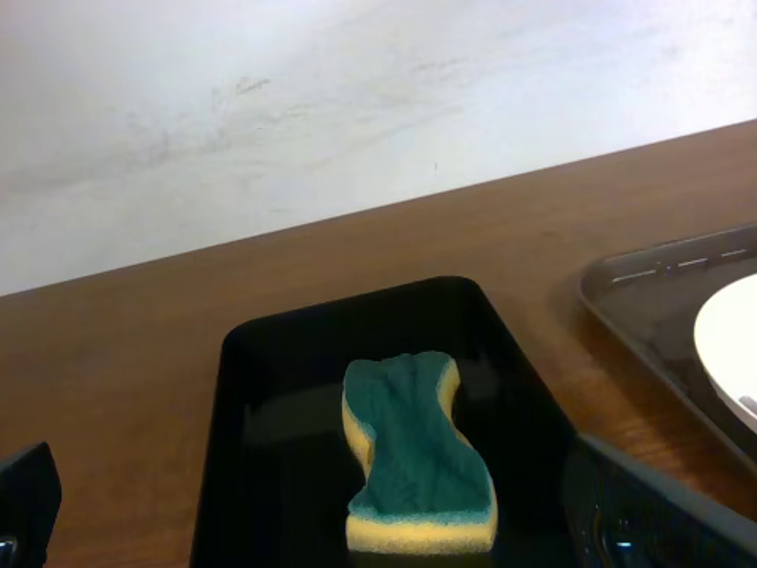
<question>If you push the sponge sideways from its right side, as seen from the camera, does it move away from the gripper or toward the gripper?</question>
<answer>toward the gripper</answer>
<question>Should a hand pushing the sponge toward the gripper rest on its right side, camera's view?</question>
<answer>yes</answer>
